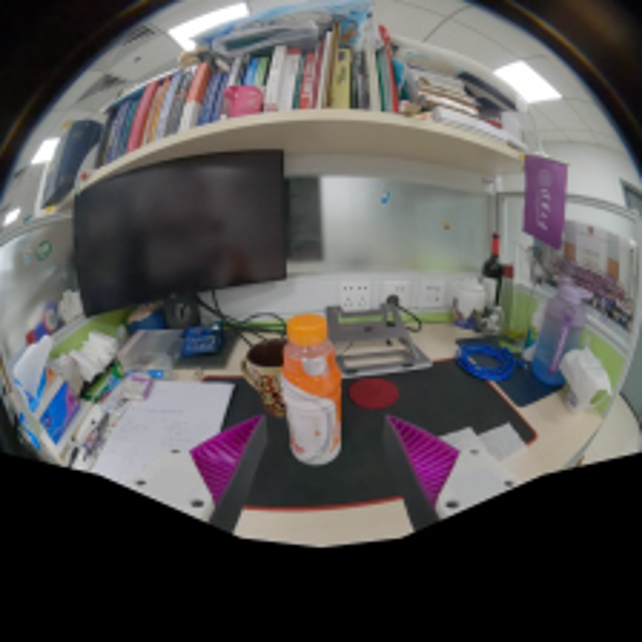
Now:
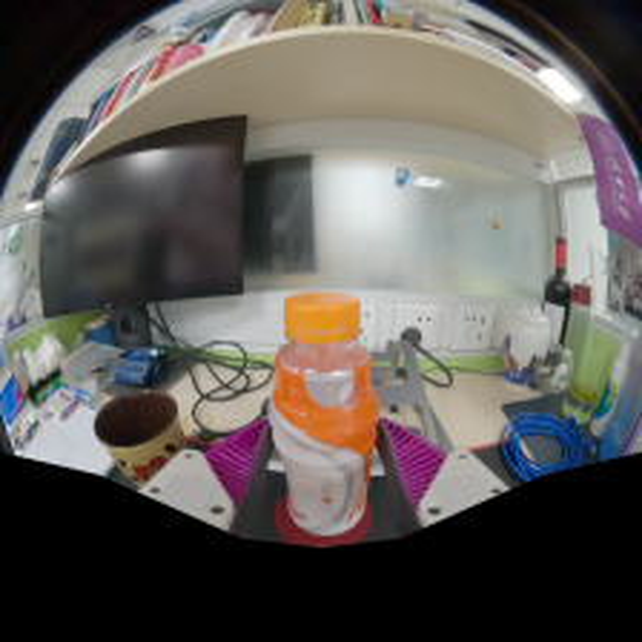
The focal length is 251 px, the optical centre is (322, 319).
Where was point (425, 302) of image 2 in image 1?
[400, 278]
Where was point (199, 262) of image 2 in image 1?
[253, 258]
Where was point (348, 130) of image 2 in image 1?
[349, 162]
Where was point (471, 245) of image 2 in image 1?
[429, 239]
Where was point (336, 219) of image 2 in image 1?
[342, 226]
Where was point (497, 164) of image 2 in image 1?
[452, 182]
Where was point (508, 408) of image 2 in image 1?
[460, 342]
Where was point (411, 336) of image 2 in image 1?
[393, 300]
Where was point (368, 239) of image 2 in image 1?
[362, 239]
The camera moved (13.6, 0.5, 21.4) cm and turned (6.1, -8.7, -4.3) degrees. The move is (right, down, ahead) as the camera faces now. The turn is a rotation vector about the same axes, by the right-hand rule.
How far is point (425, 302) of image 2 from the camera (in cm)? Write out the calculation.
In image 1: (400, 278)
Lens distortion: too large to triangulate
Depth ≈ 40.8 cm
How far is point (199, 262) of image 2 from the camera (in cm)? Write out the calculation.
In image 1: (253, 258)
Lens distortion: too large to triangulate
Depth ≈ 36.6 cm
